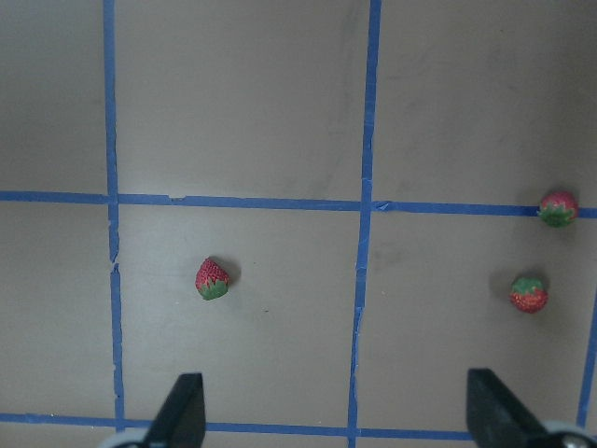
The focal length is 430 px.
> So how far is the point at x=80, y=365 from the point at x=460, y=414? Report lengths in mm. Roughly is fine. Write numbers in words.
Three hundred ninety-four millimetres.
> how far the point at x=358, y=46 from the point at x=284, y=120
Report lengths in mm. Roughly is fine. Write numbers in words.
Ninety-five millimetres.
> Could you estimate how far the point at x=460, y=414 is from the camera? Report lengths in mm. Roughly is fine. Write numbers in words.
Four hundred forty-seven millimetres.
> How far from the camera would you say the point at x=151, y=117 is? Report lengths in mm. Roughly is fine. Write numbers in words.
Four hundred four millimetres.
> Can you tell how far the point at x=358, y=46 is from the camera? Report lengths in mm. Roughly is fine. Write numbers in words.
Three hundred ninety-one millimetres.
> How far into the scene is the point at x=265, y=30, counting from the camera? Report lengths in mm. Roughly is fine. Write numbers in words.
Three hundred ninety millimetres.
> If you stretched a string from the point at x=151, y=117 straight to the point at x=265, y=30, how long would it be? Report lengths in mm. Roughly is fine. Write numbers in words.
One hundred thirty-one millimetres.
